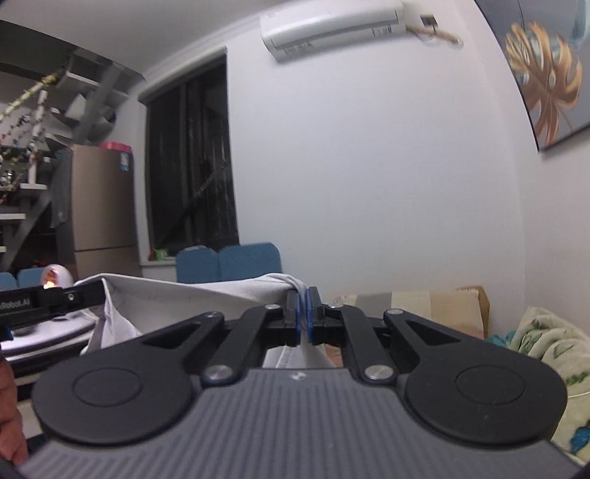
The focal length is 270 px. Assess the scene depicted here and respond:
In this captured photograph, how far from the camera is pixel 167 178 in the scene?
6.198ft

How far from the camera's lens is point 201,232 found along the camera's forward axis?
1791 mm

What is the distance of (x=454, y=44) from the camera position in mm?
1109

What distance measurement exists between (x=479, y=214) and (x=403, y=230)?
0.407 metres

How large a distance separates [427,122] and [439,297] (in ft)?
2.781

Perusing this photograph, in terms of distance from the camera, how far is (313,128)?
141.6 centimetres

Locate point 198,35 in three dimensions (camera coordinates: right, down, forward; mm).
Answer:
(-749, -1415, 1568)

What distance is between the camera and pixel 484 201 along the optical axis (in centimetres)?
112.2

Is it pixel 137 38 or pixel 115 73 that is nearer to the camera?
pixel 137 38

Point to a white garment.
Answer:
(192,298)

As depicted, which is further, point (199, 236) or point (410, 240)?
point (199, 236)

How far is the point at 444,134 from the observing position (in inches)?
46.65

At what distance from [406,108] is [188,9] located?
1.519 m

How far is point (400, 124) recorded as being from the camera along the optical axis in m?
1.260

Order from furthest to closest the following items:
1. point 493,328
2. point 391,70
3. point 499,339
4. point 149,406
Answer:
point 391,70 → point 493,328 → point 499,339 → point 149,406

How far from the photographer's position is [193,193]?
70.63 inches

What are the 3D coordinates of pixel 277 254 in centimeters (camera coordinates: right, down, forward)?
(-11.9, 15.1, 148.1)

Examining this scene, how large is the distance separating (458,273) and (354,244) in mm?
553
